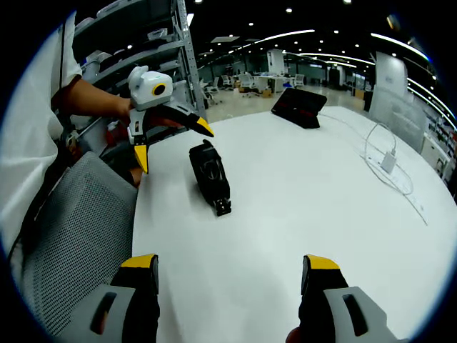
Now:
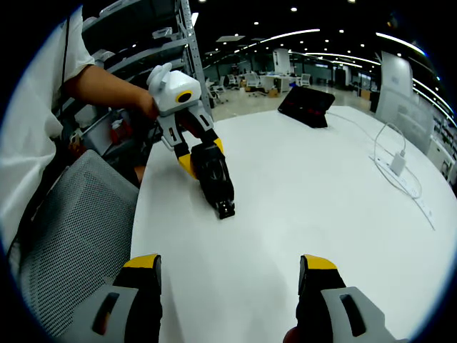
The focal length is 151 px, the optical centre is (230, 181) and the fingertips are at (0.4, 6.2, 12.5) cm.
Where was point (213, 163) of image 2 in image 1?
[210, 164]
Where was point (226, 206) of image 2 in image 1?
[222, 203]
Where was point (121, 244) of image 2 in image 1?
[122, 243]
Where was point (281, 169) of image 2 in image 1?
[275, 169]
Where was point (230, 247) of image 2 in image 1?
[227, 244]
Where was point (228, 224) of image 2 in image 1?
[225, 222]
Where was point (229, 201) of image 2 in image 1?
[225, 199]
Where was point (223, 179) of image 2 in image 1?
[220, 178]
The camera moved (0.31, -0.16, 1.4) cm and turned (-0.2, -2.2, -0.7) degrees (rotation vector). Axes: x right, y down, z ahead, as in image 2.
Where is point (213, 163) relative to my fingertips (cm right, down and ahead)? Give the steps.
Same point in image 1: (210, 164)
Lens distortion: small
Corrected for the turn = (210, 164) rotated by (0.2, 2.2, 0.7) degrees = (216, 163)
Disparity in x = 216 - 213 = 3 px, too small to triangulate
Depth: about 20.8 cm
Right of the camera = (x - centre x) * depth / focal length = (213 - 230) * 20.8 / 151 = -2.3 cm
Down from the camera = (y - centre y) * depth / focal length = (163 - 181) * 20.8 / 151 = -2.5 cm
From the fingertips = (right, down, depth) - fingertips = (-2.3, -2.5, 20.8) - (0.4, 6.2, 12.5) = (-2.7, -8.7, 8.3) cm
Would the fingertips close on that exact spot? no
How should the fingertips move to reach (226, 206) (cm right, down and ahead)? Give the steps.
Same point in image 1: (222, 203)
Lens distortion: small
Corrected for the turn = (222, 203) rotated by (0.2, 2.2, 0.7) degrees = (228, 202)
Disparity in y = 202 - 206 = -4 px, too small to triangulate
Depth: about 21.7 cm
Right of the camera = (x - centre x) * depth / focal length = (226 - 230) * 21.7 / 151 = -0.6 cm
Down from the camera = (y - centre y) * depth / focal length = (206 - 181) * 21.7 / 151 = 3.6 cm
From the fingertips = (right, down, depth) - fingertips = (-0.6, 3.6, 21.7) - (0.4, 6.2, 12.5) = (-1.0, -2.6, 9.2) cm
Would the fingertips close on that exact spot? no
